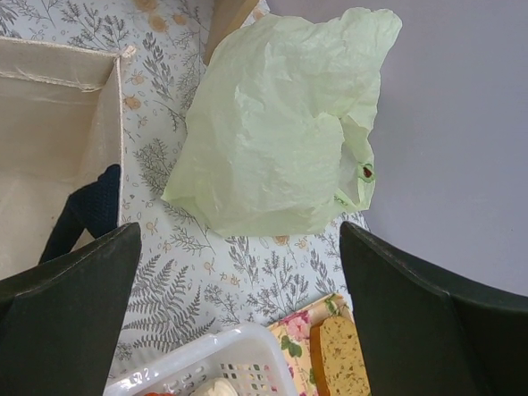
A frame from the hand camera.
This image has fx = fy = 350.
<question>Given the gripper's current pointing direction, how far ahead of the fingertips is the pale green plastic bag at [276, 158]?
(1) 14 centimeters
(2) 29 centimeters</question>
<answer>(1) 14 centimeters</answer>
<question>Does the pale green plastic bag at [276, 158] appear on the right-hand side relative to the gripper?
(1) Yes
(2) No</question>
<answer>(1) Yes</answer>
<question>I need the distance between the fingertips and the white basket at [243, 355].
(1) 52 centimeters
(2) 27 centimeters</question>
<answer>(2) 27 centimeters</answer>
